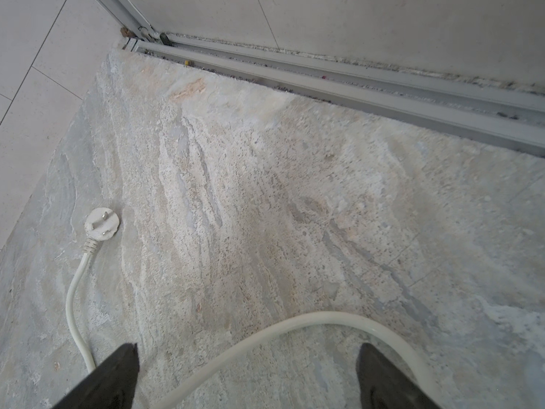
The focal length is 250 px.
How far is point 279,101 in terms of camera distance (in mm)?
211

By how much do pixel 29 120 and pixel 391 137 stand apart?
53.7 centimetres

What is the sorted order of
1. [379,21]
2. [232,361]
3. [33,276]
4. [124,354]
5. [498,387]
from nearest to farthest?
[124,354] < [498,387] < [232,361] < [379,21] < [33,276]

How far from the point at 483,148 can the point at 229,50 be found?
11.84 inches

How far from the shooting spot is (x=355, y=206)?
16.0cm

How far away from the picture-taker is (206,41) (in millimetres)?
364

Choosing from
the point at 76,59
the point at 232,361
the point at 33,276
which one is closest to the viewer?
the point at 232,361

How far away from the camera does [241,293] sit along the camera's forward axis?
17.3 cm

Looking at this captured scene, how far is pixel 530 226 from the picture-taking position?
0.418ft

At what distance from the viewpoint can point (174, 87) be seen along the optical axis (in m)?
0.284

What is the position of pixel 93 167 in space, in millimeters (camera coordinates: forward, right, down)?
(316, -250, -48)

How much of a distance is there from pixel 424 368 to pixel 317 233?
80mm

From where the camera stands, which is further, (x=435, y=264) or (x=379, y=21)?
(x=379, y=21)

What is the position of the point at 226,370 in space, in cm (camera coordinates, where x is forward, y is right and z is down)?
(16.0, -3.1, 10.5)

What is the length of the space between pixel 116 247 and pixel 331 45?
28.7cm

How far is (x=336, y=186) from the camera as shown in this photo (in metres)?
0.169

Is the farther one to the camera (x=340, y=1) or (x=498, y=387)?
(x=340, y=1)

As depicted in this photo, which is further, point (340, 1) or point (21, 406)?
point (21, 406)

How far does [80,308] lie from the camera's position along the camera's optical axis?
0.242m

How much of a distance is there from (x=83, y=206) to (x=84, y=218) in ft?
0.066

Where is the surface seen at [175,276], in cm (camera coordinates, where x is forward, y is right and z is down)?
(20.1, -8.5, 5.9)

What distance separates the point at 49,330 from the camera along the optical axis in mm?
256

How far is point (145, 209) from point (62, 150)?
0.895 feet
